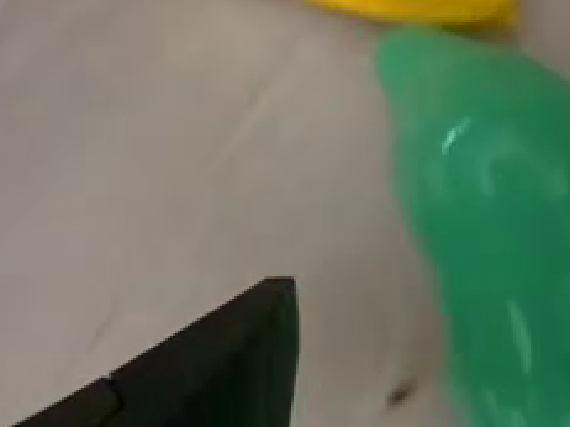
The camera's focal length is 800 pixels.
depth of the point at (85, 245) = 13.6 centimeters
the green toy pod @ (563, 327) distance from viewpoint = 9.2 centimeters
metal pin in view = no
